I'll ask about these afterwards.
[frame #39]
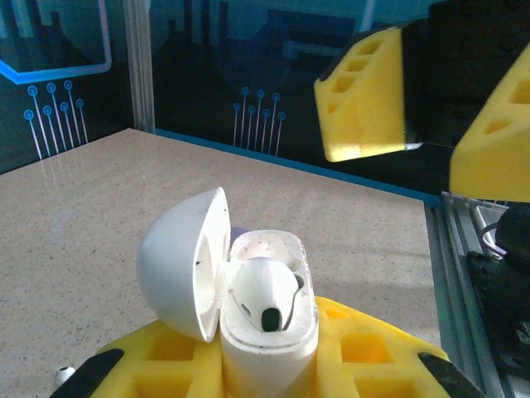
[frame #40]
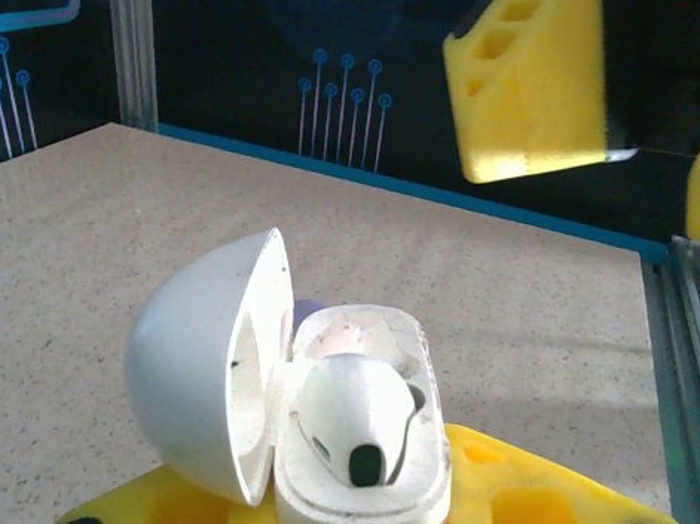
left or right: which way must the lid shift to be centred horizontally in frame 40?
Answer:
Right
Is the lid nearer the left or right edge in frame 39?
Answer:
Left
